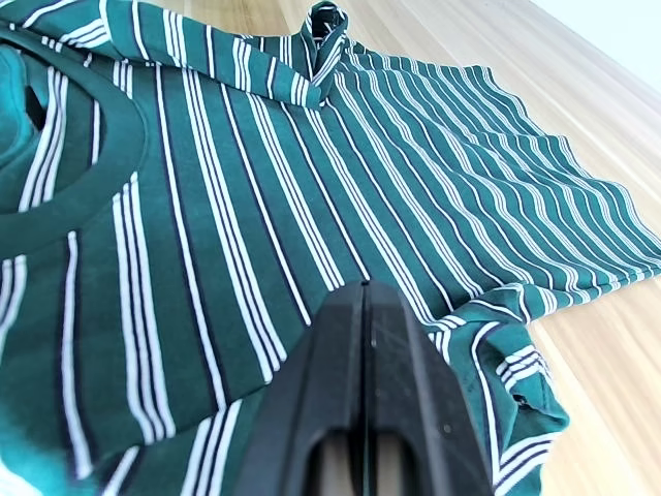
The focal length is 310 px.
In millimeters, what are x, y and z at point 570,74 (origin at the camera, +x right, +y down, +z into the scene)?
(386, -314, 515)

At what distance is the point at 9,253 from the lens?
0.128 m

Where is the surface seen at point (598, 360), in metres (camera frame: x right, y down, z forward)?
(0.152, 0.056, 0.182)

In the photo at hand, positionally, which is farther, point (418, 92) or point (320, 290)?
point (418, 92)

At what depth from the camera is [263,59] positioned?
237 mm

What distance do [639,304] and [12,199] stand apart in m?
0.375

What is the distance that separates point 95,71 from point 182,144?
0.080 metres

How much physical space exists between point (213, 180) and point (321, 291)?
0.092 metres

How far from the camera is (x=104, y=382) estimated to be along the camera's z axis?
0.373 feet

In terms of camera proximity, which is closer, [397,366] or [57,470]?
[397,366]

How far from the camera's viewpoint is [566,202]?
276 millimetres

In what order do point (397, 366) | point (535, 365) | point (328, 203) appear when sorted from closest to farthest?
point (397, 366) < point (535, 365) < point (328, 203)

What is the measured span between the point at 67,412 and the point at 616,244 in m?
0.366

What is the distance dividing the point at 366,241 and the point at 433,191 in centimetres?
8.4

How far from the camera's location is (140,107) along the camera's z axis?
195 mm

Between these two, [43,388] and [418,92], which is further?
[418,92]

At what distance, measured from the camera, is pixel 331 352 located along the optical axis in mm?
66

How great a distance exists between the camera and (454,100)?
345 millimetres

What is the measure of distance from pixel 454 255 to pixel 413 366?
0.157 metres

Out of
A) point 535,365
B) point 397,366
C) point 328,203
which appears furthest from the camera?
point 328,203

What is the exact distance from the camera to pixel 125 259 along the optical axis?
0.142 meters

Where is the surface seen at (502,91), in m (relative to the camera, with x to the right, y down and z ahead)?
(0.207, -0.217, 0.395)

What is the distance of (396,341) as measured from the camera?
67 mm
